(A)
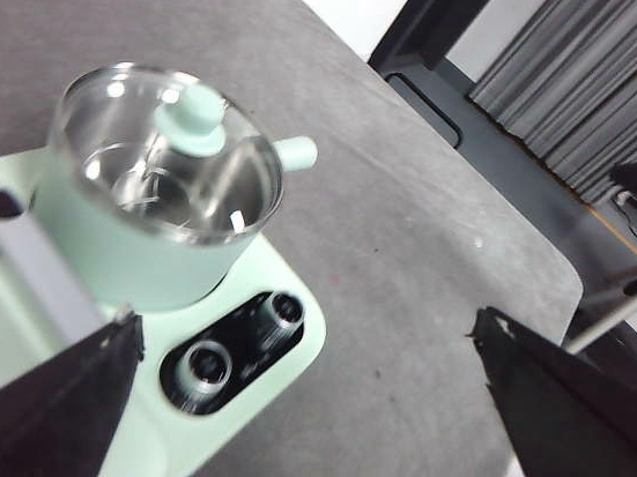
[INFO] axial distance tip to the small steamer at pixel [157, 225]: 0.176 m
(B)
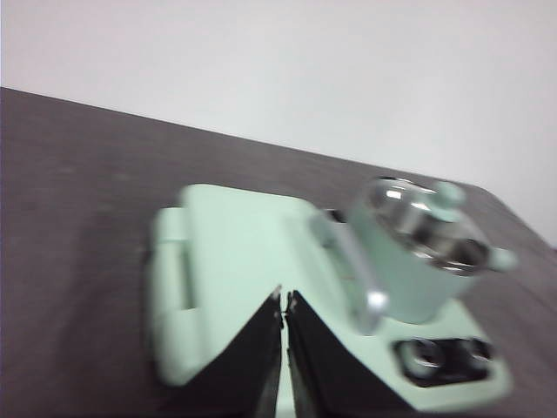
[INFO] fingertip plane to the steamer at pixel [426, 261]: 0.236 m
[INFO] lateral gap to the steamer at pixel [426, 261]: Right 0.136 m
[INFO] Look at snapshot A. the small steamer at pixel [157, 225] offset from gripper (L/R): Left 0.090 m
